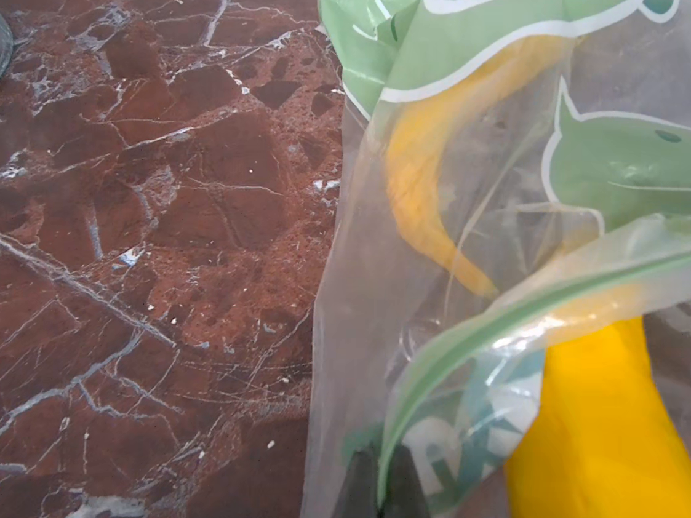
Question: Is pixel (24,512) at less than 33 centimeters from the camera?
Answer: Yep

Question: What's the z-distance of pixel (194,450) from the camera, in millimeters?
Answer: ~196 millimeters

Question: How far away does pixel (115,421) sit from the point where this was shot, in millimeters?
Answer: ~206 millimeters

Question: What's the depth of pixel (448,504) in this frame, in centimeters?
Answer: ~8.5 centimeters

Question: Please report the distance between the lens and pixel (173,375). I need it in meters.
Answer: ~0.210 meters

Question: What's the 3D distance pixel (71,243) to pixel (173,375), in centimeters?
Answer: ~10.0 centimeters

